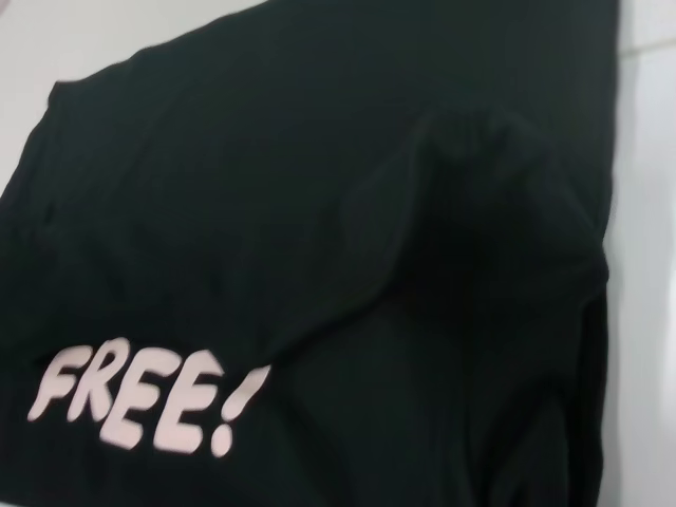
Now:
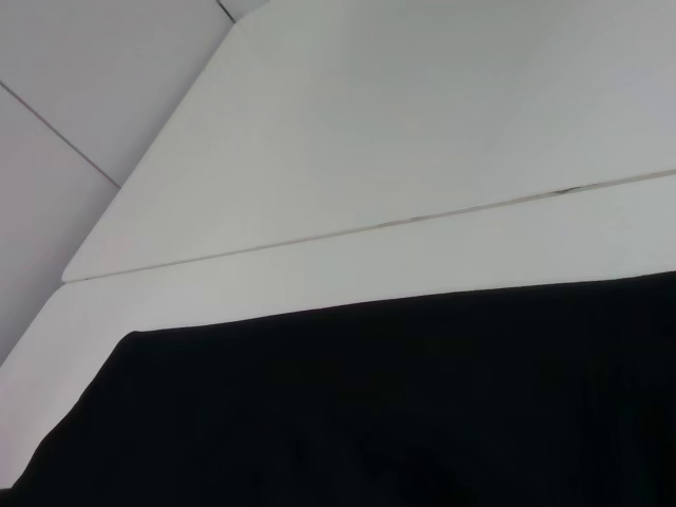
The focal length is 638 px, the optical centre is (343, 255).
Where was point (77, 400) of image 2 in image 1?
out of view
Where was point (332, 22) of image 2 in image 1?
out of view
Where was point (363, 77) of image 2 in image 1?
out of view
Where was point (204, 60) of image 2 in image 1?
out of view
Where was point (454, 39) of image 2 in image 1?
out of view
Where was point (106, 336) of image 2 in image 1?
out of view
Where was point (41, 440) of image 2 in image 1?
out of view
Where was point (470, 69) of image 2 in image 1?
out of view
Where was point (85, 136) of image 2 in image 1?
out of view
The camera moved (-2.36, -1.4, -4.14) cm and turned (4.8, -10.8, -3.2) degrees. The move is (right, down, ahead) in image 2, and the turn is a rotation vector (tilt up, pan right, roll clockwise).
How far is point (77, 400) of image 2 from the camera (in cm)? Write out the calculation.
Same point in image 1: out of view, so can't triangulate
Depth: about 61.2 cm
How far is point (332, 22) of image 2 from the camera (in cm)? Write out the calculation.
Same point in image 1: out of view, so can't triangulate
Depth: about 86.7 cm
